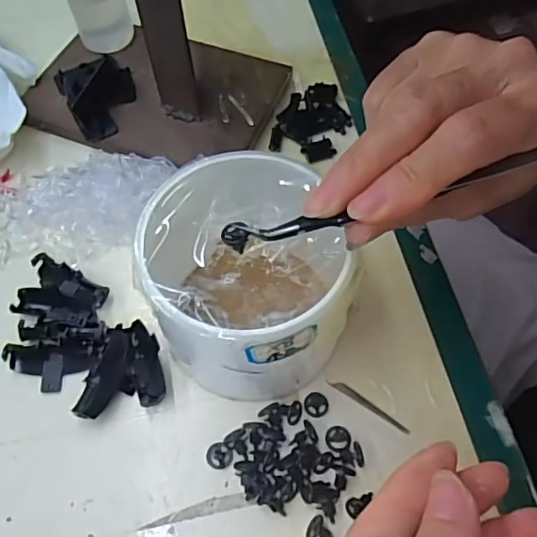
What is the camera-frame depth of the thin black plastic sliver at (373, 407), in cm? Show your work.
Edges: (333, 382), (409, 432)
Actual size across the line of sight ≈ 4.1 cm
Apparent size = √((409 − 333)² + (432 − 382)²) = 91 px
Focal length ≈ 550 px
Distance from the camera = focal length × actual size ÷ apparent size = 550 × 4.1 ÷ 91 = 24.8 cm
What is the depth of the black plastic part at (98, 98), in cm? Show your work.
Edges: (80, 63), (115, 134)
Actual size across the line of sight ≈ 4.8 cm
Apparent size = √((115 − 80)² + (134 − 63)²) = 79 px
Distance from the camera = focal length × actual size ÷ apparent size = 550 × 4.8 ÷ 79 = 33.4 cm
